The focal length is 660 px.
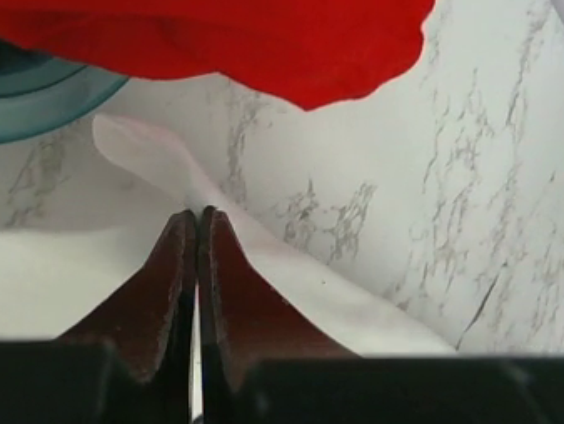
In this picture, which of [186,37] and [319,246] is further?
[319,246]

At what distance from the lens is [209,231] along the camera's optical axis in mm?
126

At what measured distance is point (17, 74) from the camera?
0.22m

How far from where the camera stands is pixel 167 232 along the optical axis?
0.12 metres

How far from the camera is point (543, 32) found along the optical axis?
51.1cm

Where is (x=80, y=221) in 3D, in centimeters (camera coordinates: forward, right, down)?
(31.0, -9.8, 0.5)

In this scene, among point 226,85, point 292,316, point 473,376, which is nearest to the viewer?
point 473,376

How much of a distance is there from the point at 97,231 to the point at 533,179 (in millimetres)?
357

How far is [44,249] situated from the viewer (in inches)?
11.83

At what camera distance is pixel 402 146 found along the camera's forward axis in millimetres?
437

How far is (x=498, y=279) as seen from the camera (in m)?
0.52

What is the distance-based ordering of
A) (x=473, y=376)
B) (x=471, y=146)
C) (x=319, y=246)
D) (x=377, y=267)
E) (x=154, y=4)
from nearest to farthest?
1. (x=473, y=376)
2. (x=154, y=4)
3. (x=319, y=246)
4. (x=377, y=267)
5. (x=471, y=146)

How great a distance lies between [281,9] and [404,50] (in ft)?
0.26

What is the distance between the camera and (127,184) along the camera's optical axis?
1.055 feet

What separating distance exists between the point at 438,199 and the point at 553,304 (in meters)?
0.18

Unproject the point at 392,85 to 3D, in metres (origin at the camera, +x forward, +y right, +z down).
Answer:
(0.423, 0.070, -0.081)

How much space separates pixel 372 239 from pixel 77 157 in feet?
0.68

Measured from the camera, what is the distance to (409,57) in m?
0.26

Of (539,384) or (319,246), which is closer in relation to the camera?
(539,384)

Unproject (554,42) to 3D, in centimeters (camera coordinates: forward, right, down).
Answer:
(52.1, 21.0, -13.2)

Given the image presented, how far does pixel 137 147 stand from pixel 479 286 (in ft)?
1.12

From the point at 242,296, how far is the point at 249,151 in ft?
0.89

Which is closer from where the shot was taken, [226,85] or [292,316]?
[292,316]
